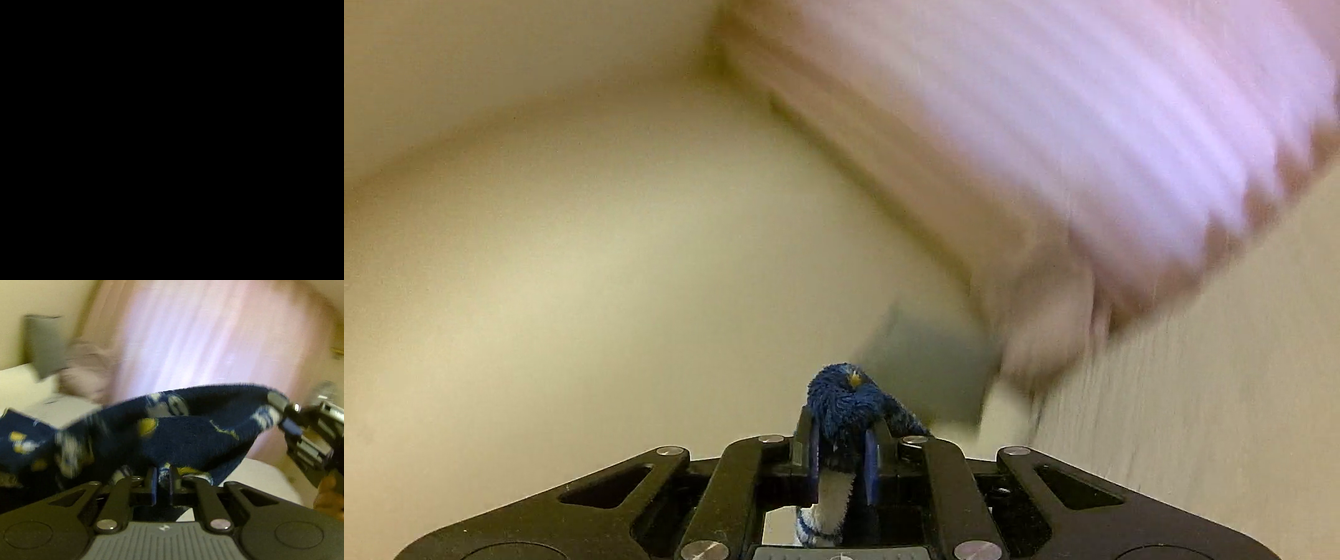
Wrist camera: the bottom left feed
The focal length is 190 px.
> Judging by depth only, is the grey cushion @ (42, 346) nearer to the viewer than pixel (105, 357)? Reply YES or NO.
YES.
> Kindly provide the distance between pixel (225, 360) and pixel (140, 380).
2.8 ft.
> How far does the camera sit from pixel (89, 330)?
5.4 ft.
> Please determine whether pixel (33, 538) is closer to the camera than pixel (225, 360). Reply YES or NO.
YES.
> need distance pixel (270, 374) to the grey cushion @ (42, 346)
6.9 ft.
